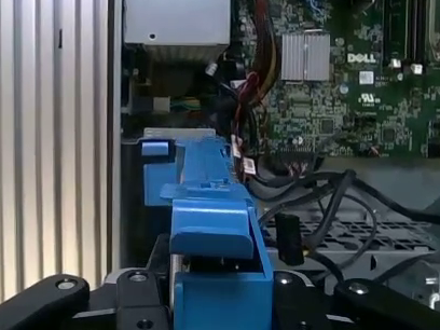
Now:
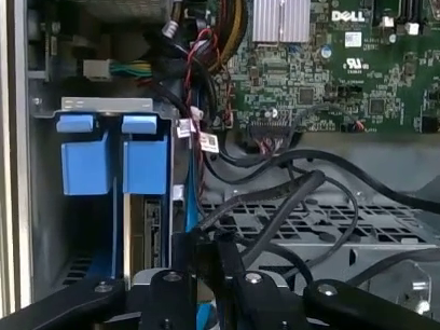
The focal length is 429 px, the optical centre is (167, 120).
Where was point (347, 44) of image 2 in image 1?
[361, 82]
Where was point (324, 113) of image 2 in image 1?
[342, 141]
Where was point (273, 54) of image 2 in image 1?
[298, 90]
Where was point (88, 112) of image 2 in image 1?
[165, 140]
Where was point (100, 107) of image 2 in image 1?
[174, 135]
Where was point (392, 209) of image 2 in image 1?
[404, 225]
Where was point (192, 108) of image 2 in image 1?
[233, 136]
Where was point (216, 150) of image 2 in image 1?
[253, 172]
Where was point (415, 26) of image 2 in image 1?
[419, 66]
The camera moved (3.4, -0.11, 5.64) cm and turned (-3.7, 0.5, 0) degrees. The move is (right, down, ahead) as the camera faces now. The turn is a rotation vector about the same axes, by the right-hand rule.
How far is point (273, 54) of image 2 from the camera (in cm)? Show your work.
Same point in image 1: (298, 90)
Lens distortion: small
Without the rotation = (298, 90) rotated by (3.7, -0.5, 0) degrees = (295, 62)
Shift in x = 295 - 273 = 22 px
Pixels from centre = 295 - 167 = 128 px
Depth = (focal length * move right - pixels from centre * move ahead) / shift = (429 * 3.4 - 128 * 5.64) / 22 = (1458.6 - 721.92) / 22 = 736.68 / 22 = 33.5 cm
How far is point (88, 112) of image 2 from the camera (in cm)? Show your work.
Same point in image 1: (165, 140)
Lens distortion: small
Without the rotation = (165, 140) rotated by (3.7, -0.5, 0) degrees = (161, 112)
Shift in x = 161 - 88 = 73 px
Pixels from centre = 161 - 167 = -6 px
Depth = (focal length * move right - pixels from centre * move ahead) / shift = (429 * 3.4 - (-6) * 5.64) / 73 = (1458.6 - (-33.84)) / 73 = 1492.44 / 73 = 20.4 cm
